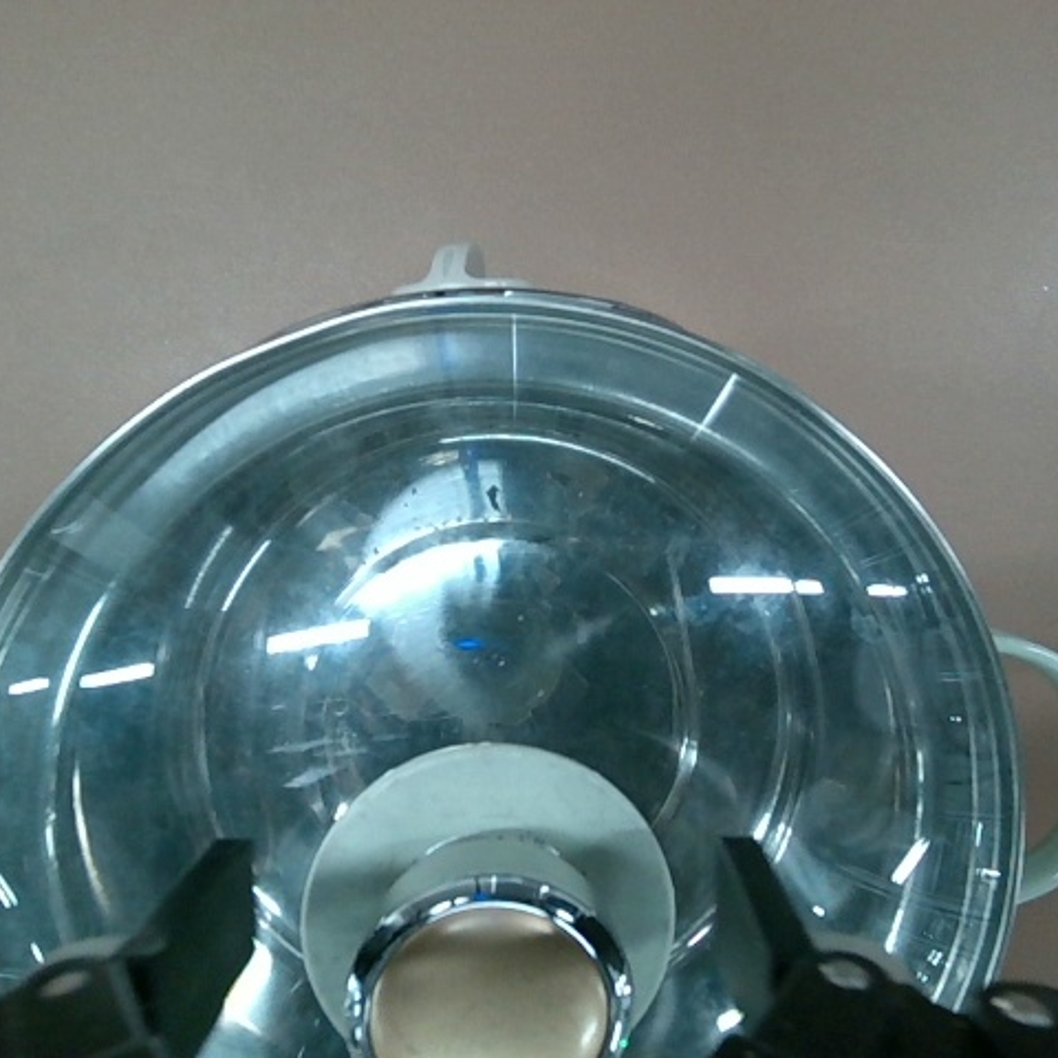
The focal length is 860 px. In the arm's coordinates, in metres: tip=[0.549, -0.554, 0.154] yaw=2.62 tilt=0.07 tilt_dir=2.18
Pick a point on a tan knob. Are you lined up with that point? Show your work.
Tan knob: at (490, 1003)
Spot straight below the gripper: (486, 861)
Gap right in the image ≈ 0.001 m
Gap up in the image ≈ -0.011 m
Image right, in the arm's axes = (cos(yaw), sin(yaw)) = (cos(2.62), sin(2.62)) = (-0.867, 0.498)
Image up, in the arm's axes = (-sin(yaw), cos(yaw)) = (-0.498, -0.867)
Move = gap right × image right + gap up × image up = 0.001 × (-0.867, 0.498) + (-0.011) × (-0.498, -0.867) = (0.005, 0.010) m
Goal = tip + move = (0.549, -0.554) + (0.005, 0.010) = (0.554, -0.544) m
Distance to move = √(0.005² + 0.010²) = 0.011 m
Lined up (within 0.02 m)? 0.011 < 0.02, so yes
